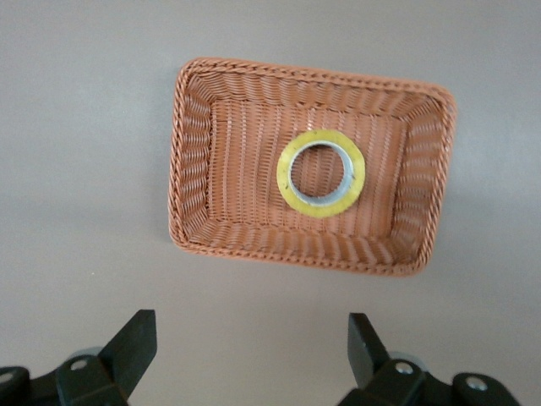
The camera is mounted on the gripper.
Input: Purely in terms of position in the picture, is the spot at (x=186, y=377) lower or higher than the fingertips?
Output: Lower.
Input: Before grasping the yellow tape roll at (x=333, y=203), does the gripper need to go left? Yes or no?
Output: No.
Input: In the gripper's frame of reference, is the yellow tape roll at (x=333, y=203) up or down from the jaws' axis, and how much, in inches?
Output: 1.7 up
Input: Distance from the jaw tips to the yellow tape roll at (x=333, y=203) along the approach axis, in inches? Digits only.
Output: 10.5
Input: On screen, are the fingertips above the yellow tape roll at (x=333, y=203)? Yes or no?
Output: No.
